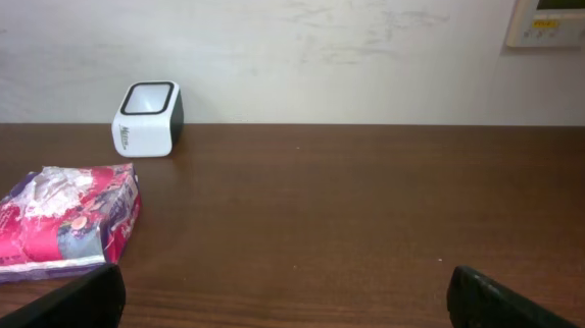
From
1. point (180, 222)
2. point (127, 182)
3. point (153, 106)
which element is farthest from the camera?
point (153, 106)

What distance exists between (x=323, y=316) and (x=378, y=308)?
0.048 meters

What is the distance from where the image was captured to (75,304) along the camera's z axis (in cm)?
7.3

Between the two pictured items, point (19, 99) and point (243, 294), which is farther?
point (19, 99)

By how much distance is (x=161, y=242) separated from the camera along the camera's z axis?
35.2 cm

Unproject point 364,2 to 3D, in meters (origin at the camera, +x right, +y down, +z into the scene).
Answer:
(0.115, -0.258, 0.526)

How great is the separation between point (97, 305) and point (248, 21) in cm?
53.9

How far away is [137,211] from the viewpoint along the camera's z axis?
1.250ft

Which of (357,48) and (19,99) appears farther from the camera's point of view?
(19,99)

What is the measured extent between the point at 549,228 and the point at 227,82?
51.3cm

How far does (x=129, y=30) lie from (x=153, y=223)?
369 millimetres

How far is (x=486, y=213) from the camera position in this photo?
39.5 centimetres

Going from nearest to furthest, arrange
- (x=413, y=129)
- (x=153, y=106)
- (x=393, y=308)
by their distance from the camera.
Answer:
1. (x=393, y=308)
2. (x=153, y=106)
3. (x=413, y=129)

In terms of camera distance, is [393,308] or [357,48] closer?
[393,308]

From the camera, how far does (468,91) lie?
1.945ft

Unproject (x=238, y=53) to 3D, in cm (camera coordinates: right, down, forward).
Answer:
(-9.4, -19.3, 57.2)

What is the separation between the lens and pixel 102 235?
0.958 feet

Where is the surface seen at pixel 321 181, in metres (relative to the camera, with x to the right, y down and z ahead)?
(0.039, 0.024, 0.456)

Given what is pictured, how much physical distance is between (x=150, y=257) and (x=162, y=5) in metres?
0.416

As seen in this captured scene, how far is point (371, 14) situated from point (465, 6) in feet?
0.481

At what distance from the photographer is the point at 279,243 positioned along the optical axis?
35.0 cm

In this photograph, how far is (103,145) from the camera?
1.833ft

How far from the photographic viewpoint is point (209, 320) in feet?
0.896
